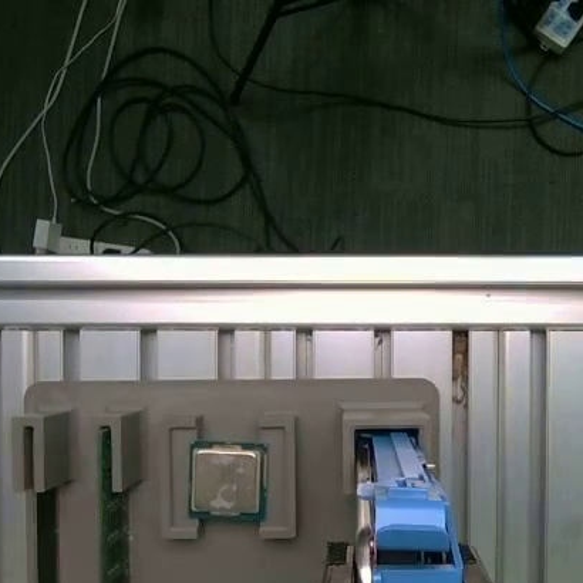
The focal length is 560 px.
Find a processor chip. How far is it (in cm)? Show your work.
Pixel: (226, 469)
Opposite edges: (226, 516), (229, 442)
Apparent span = √((229 − 226)² + (516 − 442)²) = 74 px
True span ≈ 3.6 cm
Depth = focal length × true span ÷ apparent span = 560 × 3.6 ÷ 74 = 27.2 cm
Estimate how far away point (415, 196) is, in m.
1.127
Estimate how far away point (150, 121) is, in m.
1.133
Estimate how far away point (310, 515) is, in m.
0.279
